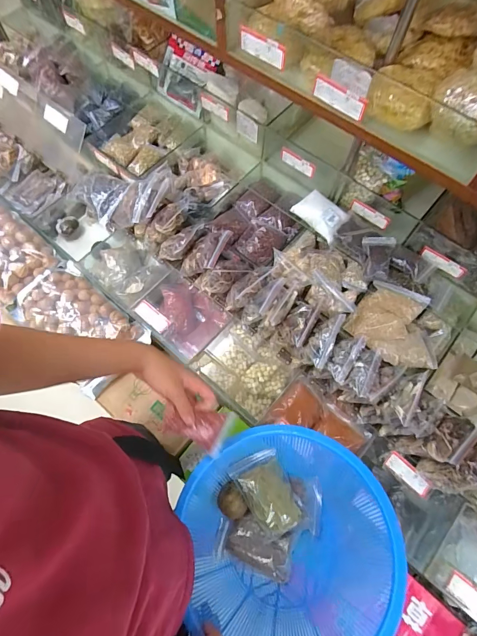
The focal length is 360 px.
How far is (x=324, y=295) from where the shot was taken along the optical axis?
0.74 meters

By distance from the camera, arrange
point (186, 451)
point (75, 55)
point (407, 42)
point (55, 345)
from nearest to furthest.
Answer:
point (55, 345) → point (407, 42) → point (186, 451) → point (75, 55)

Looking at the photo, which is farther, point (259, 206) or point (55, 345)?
point (259, 206)

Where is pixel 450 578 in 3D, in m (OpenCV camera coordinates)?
(0.385, 0.473, 0.637)

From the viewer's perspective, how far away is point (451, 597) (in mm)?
633

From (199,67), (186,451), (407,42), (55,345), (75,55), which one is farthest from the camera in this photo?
(75,55)

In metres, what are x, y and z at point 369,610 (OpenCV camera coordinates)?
(0.205, 0.460, 0.549)

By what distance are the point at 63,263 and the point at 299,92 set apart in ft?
2.26

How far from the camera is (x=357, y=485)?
26.58 inches

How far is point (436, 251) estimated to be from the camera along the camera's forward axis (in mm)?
739

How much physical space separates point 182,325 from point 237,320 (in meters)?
0.14

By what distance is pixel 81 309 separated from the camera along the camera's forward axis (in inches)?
34.15

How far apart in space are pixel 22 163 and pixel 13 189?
0.257ft

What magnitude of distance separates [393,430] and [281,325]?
304mm

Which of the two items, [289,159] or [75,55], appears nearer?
[289,159]

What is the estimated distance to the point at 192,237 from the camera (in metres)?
0.82

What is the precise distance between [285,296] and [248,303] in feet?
0.28

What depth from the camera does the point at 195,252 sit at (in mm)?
807

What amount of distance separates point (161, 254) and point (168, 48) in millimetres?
522

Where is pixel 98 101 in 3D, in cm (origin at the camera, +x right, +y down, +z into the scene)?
(-39.9, -61.6, 103.1)

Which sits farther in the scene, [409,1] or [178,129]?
[178,129]

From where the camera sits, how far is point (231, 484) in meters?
0.63

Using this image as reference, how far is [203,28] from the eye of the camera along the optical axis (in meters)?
0.61
